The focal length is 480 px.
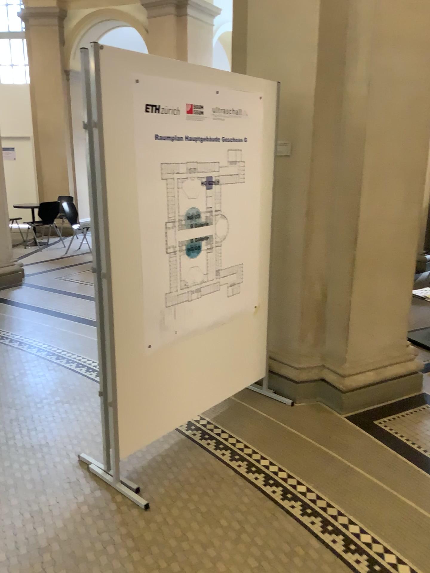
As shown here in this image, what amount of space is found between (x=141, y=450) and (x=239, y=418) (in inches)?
26.2

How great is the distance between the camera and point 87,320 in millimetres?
4562

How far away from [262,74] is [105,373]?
6.65 ft

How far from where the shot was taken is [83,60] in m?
1.88

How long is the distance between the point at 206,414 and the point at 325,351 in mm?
866

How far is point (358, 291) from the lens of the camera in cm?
288

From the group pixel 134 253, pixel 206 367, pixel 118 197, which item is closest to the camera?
pixel 118 197

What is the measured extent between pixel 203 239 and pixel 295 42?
1.29 meters

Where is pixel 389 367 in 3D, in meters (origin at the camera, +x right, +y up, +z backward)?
(1.15, -0.55, -3.15)

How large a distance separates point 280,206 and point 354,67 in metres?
0.86

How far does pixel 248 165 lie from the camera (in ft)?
8.54

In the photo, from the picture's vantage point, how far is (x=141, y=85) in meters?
1.97

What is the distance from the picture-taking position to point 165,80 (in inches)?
81.1

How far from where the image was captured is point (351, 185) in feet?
9.05

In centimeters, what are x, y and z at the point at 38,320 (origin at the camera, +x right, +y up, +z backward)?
(-173, -34, -462)

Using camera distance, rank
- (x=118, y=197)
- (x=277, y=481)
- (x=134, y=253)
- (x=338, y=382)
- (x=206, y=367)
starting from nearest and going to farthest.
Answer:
(x=118, y=197), (x=134, y=253), (x=277, y=481), (x=206, y=367), (x=338, y=382)

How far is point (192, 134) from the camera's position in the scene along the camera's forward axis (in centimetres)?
223

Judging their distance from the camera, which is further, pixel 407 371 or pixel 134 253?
pixel 407 371

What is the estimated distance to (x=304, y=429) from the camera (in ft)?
9.07

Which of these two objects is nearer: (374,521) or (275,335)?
(374,521)

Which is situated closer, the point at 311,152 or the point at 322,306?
the point at 311,152

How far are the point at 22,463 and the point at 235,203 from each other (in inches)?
69.1

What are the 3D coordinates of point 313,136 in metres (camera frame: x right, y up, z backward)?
(0.57, 0.87, -2.78)
